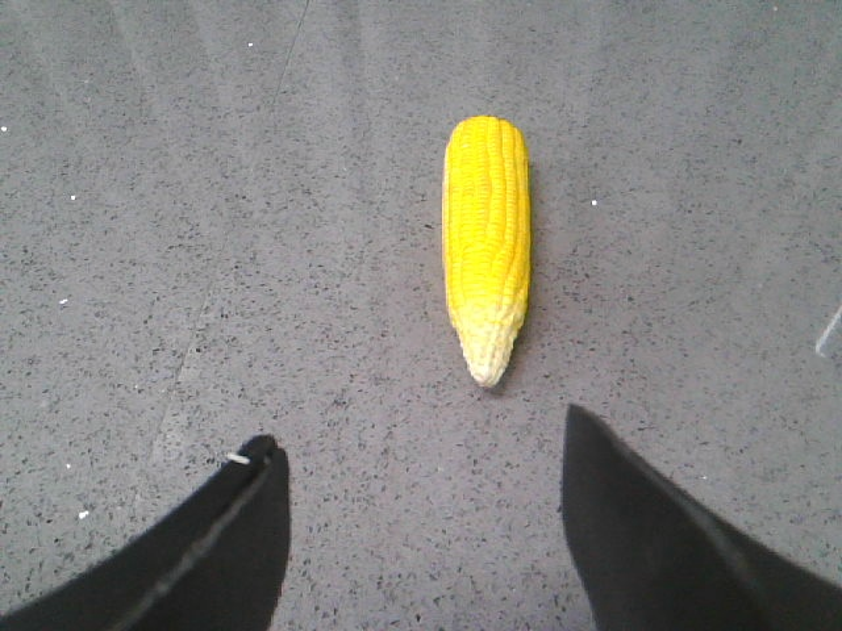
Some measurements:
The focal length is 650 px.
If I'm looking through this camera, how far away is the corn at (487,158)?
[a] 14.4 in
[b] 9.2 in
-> a
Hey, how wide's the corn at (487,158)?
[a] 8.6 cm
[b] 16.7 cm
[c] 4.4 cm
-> c
